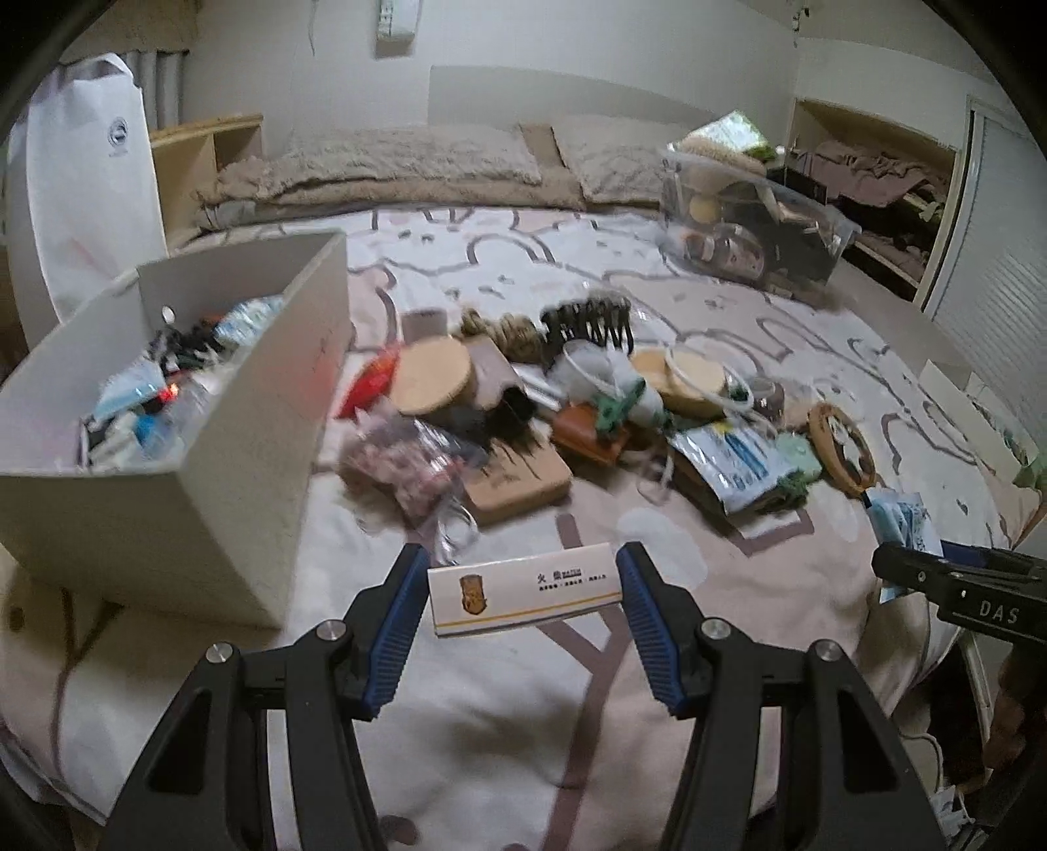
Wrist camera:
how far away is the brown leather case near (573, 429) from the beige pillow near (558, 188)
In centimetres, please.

81.6

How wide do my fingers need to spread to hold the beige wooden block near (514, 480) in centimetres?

6.2

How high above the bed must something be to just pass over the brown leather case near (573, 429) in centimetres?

2.1

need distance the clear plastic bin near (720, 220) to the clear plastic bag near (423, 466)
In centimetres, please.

64.1

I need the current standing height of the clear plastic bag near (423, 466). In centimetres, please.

3.1

